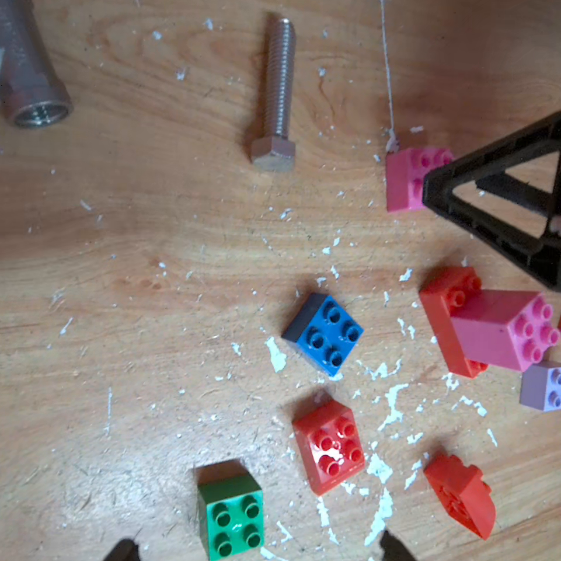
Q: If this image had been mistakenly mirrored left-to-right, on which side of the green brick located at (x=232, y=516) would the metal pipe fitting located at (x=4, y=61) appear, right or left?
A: Right.
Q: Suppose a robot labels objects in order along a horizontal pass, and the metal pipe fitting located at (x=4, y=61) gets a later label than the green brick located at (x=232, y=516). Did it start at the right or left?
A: Right.
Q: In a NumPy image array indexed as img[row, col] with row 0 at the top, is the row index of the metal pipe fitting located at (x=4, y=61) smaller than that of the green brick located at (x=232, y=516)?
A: Yes.
